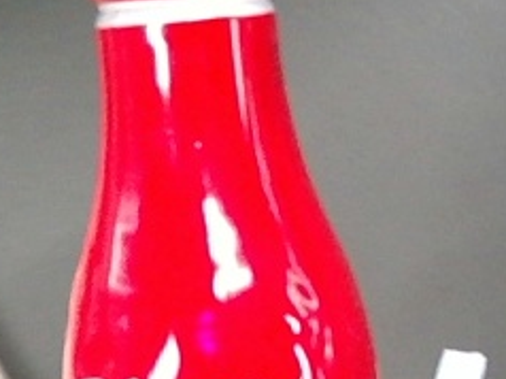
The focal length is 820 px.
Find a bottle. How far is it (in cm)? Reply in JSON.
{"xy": [220, 369], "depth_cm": 11.0}
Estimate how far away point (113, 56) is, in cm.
11.3
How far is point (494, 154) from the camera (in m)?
0.351
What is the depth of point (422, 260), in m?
0.352
